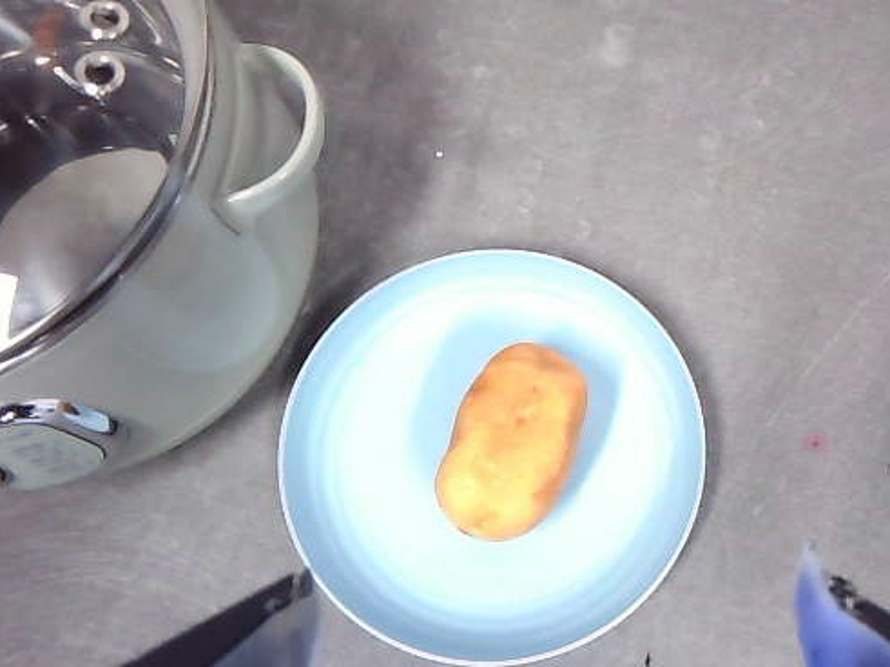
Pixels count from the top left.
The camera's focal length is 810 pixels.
Q1. Which is narrower in reality: the plate at (448, 597) or the brown potato?
A1. brown potato

Q2. Move the lid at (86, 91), not the camera: which way, horizontally, gets it centred in the image?
A2. right

Q3. Compared with the brown potato, which side is the lid on in the image, left or right?
A3. left

Q4. Which way along the image's horizontal axis does the plate at (448, 597) need to go to meet the lid? Reply with left or right.
A4. left

